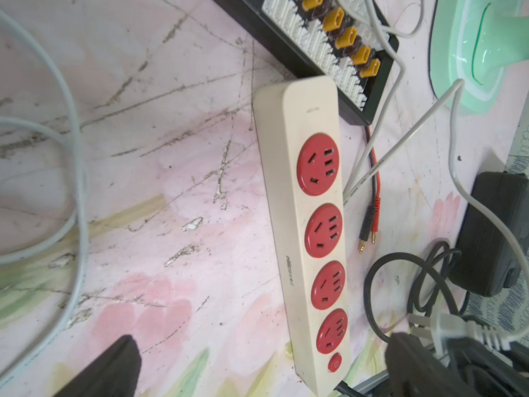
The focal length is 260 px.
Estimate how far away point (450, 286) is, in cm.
48.4
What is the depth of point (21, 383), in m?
0.122
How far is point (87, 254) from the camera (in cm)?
12.6
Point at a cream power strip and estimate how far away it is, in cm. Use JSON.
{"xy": [296, 108], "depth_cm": 14.6}
